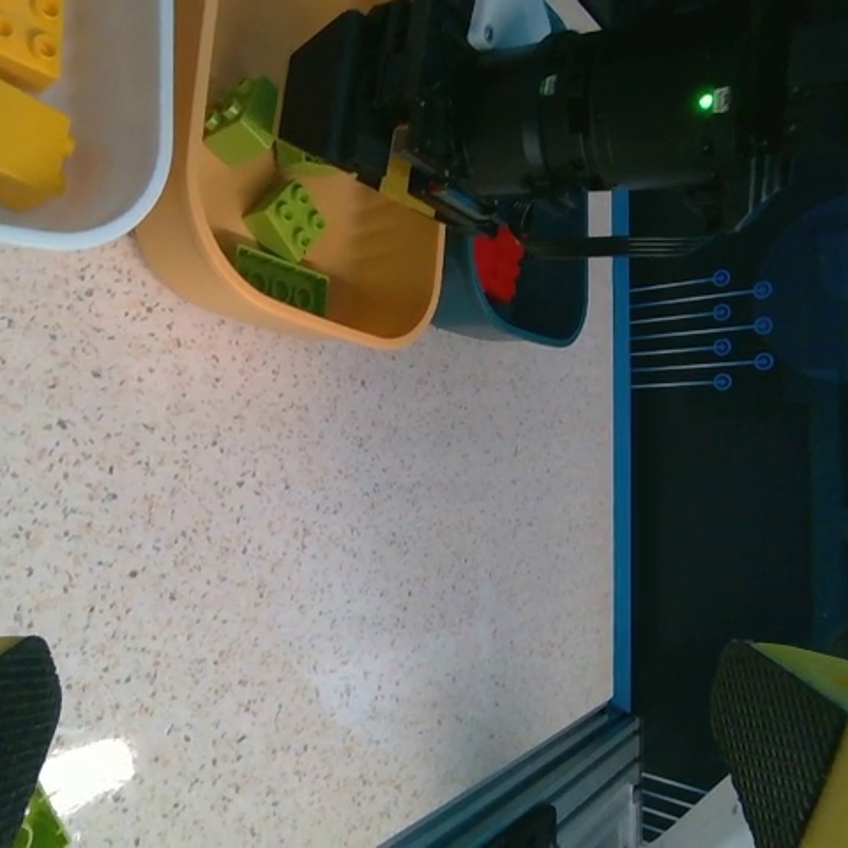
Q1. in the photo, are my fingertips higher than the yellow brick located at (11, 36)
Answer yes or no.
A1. No.

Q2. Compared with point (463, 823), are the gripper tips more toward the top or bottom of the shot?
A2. The gripper tips are closer to the top edge than point (463, 823).

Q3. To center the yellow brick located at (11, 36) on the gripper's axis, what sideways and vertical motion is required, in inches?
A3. You'd move 5.5 in left and 3.4 in up.

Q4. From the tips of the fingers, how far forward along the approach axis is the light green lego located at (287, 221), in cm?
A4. Around 28.9 cm to go.

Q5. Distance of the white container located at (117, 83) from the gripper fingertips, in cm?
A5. roughly 25.6 cm

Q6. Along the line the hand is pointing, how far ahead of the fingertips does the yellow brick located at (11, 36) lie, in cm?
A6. About 21.8 cm along the axis.

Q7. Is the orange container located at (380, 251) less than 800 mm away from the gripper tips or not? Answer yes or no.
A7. Yes.

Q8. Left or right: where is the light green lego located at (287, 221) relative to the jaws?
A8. left

